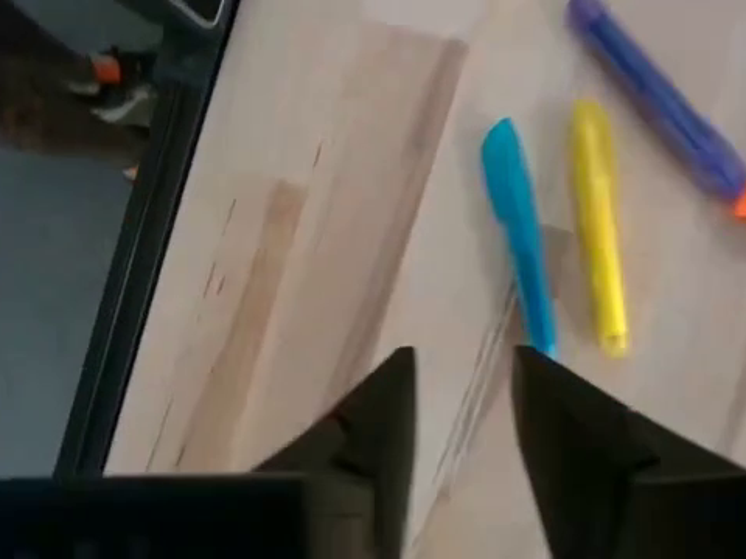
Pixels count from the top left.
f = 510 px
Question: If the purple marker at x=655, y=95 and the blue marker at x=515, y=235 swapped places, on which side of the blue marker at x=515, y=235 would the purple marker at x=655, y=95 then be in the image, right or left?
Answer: left

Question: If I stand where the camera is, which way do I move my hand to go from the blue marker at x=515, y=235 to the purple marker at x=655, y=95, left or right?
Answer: right

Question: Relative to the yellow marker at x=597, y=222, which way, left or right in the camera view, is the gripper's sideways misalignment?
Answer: left

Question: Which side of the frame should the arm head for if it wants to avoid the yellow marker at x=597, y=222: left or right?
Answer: left

